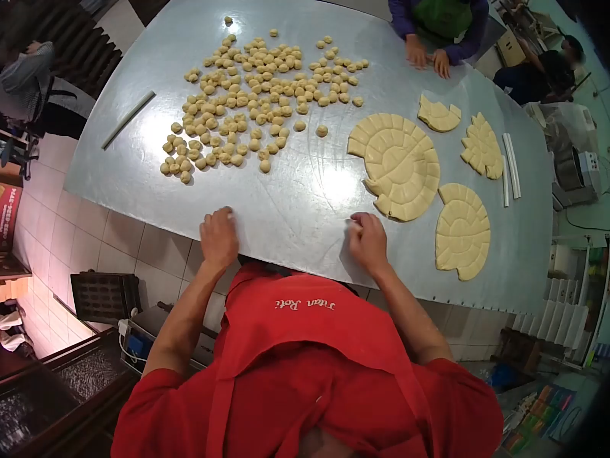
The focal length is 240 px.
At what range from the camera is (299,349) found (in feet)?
0.85

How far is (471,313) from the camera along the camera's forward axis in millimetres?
1451

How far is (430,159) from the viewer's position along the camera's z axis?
636mm

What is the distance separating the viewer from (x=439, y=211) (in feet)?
2.08

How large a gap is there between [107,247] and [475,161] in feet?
7.34

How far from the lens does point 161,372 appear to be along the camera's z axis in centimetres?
25.8

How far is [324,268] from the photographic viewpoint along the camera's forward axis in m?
0.60

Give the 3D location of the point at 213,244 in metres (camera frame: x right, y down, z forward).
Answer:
(-0.212, 0.038, 0.518)

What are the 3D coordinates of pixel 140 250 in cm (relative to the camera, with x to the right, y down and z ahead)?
(-113.9, 15.8, 134.4)

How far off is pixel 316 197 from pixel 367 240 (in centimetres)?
17.9

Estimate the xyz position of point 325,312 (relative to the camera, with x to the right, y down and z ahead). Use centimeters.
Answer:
(3.1, 12.1, 32.6)

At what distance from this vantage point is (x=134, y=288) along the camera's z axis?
4.008 feet

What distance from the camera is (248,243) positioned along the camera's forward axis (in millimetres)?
586

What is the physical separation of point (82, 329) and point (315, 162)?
232.3 centimetres

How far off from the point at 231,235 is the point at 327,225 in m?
0.24

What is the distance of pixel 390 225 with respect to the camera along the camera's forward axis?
2.055 ft

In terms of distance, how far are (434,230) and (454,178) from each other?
0.675 ft

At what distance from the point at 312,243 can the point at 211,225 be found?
0.26 metres
